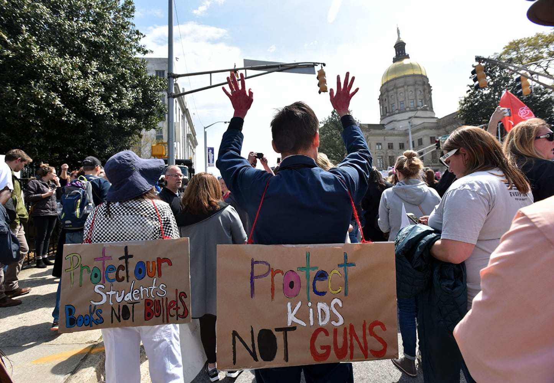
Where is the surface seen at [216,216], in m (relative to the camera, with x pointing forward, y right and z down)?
(3.51, -0.64, 0.27)

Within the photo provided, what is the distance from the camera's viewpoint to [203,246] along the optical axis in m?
3.50

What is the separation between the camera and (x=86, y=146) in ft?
44.1

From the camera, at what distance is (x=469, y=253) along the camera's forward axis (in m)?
1.90

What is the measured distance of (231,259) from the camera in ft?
5.14

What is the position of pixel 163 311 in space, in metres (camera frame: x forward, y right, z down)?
(2.33, -0.79, 0.83)

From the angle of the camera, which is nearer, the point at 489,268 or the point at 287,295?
the point at 489,268

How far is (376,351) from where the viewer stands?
5.33 ft

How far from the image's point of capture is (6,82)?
10.2 meters

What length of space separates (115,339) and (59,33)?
13.1 m

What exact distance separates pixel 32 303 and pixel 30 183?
10.0 ft

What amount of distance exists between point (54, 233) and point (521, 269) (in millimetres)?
11115

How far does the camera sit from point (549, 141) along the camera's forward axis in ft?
9.29

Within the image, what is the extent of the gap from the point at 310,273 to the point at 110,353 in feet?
5.67

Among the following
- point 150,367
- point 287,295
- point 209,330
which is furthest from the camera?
point 209,330

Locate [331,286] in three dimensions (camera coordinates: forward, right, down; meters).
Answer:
(1.61, 0.26, 0.46)

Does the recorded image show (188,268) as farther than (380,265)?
Yes

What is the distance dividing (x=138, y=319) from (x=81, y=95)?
11799mm

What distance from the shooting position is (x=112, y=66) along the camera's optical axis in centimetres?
1371

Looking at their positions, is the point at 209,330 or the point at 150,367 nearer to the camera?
the point at 150,367

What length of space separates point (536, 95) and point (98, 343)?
38.0 m

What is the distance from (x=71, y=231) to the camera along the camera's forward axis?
176 inches

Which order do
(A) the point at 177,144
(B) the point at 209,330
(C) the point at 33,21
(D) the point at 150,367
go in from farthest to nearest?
(A) the point at 177,144 > (C) the point at 33,21 > (B) the point at 209,330 > (D) the point at 150,367
